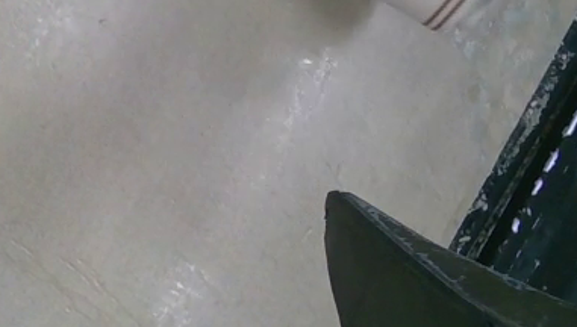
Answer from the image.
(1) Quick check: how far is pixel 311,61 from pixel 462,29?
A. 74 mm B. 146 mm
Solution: A. 74 mm
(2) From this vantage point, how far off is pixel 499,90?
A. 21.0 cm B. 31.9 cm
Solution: B. 31.9 cm
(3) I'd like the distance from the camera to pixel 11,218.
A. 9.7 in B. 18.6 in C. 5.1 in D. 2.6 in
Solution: A. 9.7 in
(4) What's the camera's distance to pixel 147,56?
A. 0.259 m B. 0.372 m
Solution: A. 0.259 m
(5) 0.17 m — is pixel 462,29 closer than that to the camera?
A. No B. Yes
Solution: A. No
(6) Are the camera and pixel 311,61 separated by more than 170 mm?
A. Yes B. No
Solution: A. Yes
